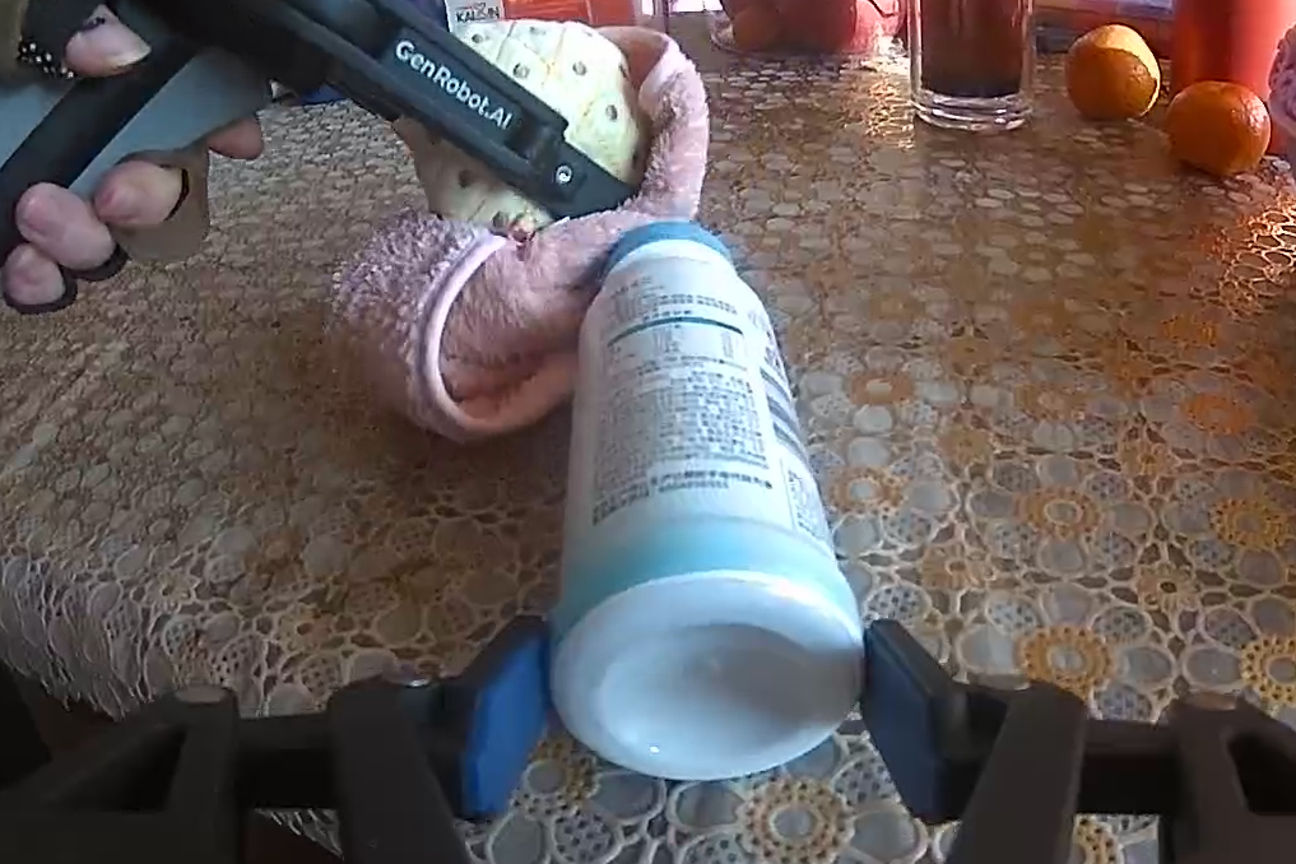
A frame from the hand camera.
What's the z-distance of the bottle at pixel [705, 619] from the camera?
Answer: Estimated at 126 mm.
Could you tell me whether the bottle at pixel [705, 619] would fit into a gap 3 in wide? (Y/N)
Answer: Y
